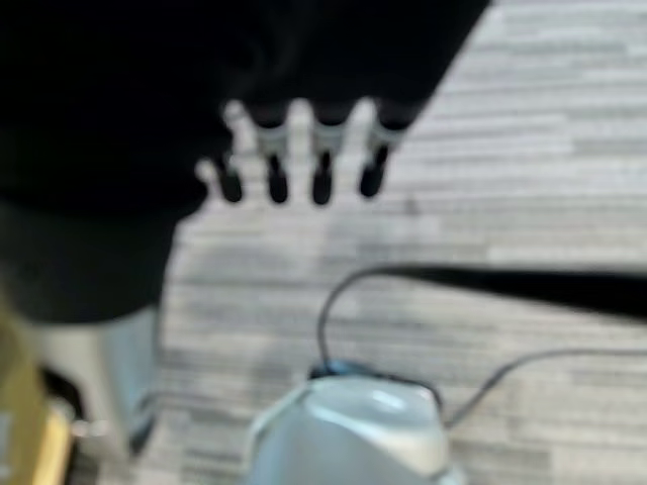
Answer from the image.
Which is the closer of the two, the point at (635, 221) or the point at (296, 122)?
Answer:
Depth-wise, of the point at (635, 221) and the point at (296, 122), the nearer is the point at (635, 221).
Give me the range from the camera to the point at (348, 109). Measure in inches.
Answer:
In camera coordinates, the point at (348, 109) has a depth of 3.9 in.
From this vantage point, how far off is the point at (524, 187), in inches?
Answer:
From where the picture was taken, the point at (524, 187) is about 22.1 in away.
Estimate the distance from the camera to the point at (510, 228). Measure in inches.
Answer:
From the viewpoint of this photo, the point at (510, 228) is 21.4 in away.
